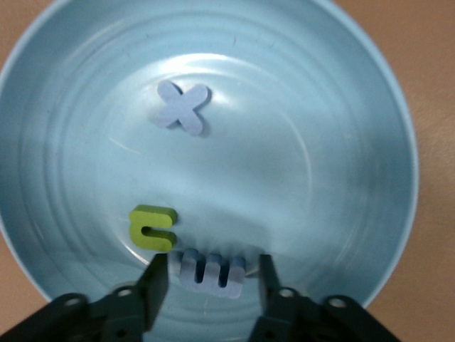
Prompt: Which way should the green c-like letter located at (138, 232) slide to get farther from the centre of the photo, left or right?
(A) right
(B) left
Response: (B)

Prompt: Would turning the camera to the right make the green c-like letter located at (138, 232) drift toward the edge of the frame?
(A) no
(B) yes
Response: (B)

